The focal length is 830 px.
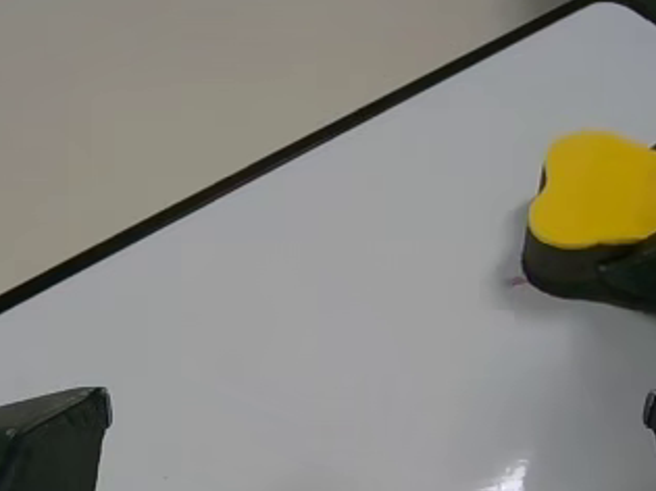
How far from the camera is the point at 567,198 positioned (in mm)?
188

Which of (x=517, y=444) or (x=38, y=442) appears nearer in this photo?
(x=38, y=442)

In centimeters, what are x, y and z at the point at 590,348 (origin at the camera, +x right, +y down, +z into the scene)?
(5.8, 2.3, 18.1)

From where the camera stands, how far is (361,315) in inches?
7.09

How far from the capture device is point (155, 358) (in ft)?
0.55

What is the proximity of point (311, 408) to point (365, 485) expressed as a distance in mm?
19

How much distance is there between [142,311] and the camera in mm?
174

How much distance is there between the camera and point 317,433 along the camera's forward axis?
0.524ft

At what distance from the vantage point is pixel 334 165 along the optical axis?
21.0cm

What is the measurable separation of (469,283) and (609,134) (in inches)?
1.92

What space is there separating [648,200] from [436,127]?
0.06 m

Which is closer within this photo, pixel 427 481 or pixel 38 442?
pixel 38 442

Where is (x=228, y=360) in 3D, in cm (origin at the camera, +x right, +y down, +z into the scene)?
(-2.1, 2.4, 16.8)

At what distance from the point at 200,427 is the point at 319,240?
56mm

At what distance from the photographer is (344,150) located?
0.701 ft

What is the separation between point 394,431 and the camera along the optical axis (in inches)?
6.37

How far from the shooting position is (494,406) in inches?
6.62

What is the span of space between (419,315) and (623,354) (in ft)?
0.15

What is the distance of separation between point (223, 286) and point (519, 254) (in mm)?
71

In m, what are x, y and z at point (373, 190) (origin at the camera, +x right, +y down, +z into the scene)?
(0.011, -0.013, 0.205)
